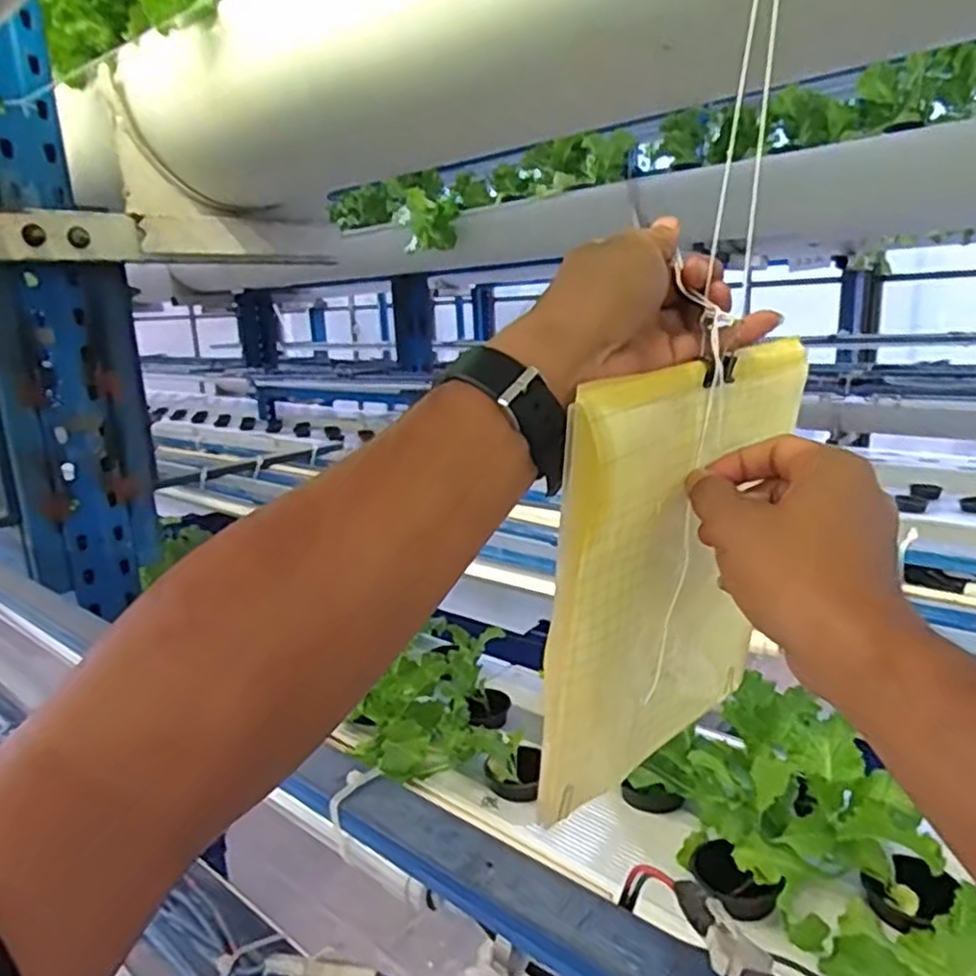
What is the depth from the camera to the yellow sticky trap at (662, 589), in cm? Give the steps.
Edge pixels: (797, 340), (539, 822)
Real size across the line of sight ≈ 30.4 cm
Size in pixels = √((797 − 539)² + (822 − 340)²) = 547 px
Focal length ≈ 720 px
Depth = focal length × real size ÷ size in pixels = 720 × 30.4 ÷ 547 = 40.0 cm
